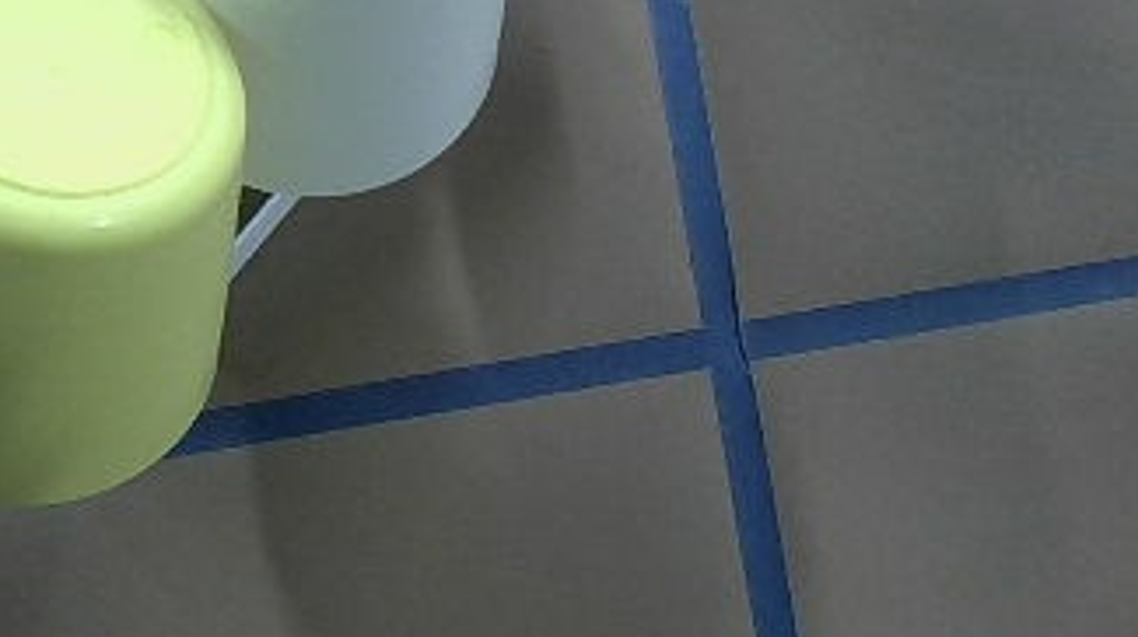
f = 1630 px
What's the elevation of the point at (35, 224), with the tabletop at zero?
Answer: Approximately 15.5 cm
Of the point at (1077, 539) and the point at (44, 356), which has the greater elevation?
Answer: The point at (44, 356)
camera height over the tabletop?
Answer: Approximately 38.6 cm
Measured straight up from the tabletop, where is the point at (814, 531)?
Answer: Approximately 0.0 cm
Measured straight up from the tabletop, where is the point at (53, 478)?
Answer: Approximately 10.1 cm
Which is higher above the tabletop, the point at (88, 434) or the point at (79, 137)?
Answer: The point at (79, 137)
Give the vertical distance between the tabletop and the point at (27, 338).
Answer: Approximately 13.7 cm
